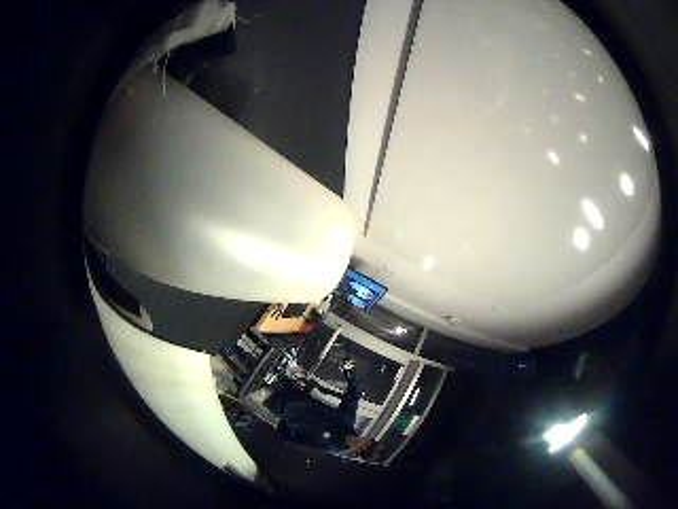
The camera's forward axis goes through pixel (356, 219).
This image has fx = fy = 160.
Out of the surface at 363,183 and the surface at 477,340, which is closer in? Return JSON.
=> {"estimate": "surface at 363,183"}
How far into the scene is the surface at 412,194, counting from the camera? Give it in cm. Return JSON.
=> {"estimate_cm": 65.2}
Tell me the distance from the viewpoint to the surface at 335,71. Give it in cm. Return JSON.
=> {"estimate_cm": 36.6}
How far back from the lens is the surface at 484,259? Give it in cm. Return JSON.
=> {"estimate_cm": 67.8}
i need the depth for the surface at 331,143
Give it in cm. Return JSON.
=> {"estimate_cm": 52.7}
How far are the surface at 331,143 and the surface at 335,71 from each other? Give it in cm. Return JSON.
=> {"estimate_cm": 23.5}
